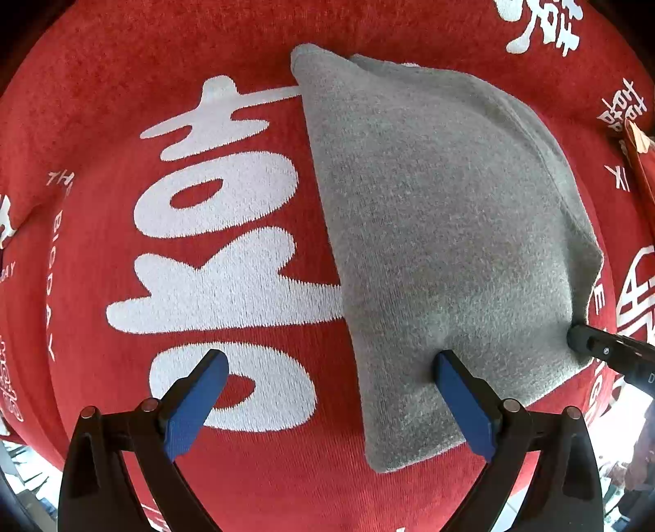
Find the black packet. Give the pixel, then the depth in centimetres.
No black packet in this image

